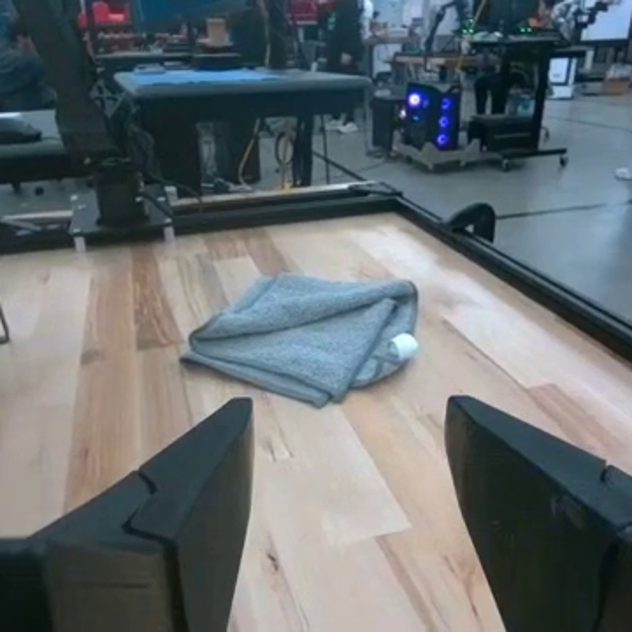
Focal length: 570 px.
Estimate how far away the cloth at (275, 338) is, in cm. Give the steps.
Real size ~ 15.2 cm
Edge pixels: (193, 333), (388, 345)
Apparent size = sqrt((388 - 193)**2 + (345 - 333)**2) = 195 px
Depth = focal length * real size / apparent size = 570 * 15.2 / 195 = 44.4 cm
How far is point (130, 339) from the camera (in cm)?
48.4
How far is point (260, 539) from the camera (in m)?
0.289
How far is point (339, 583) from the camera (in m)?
0.265
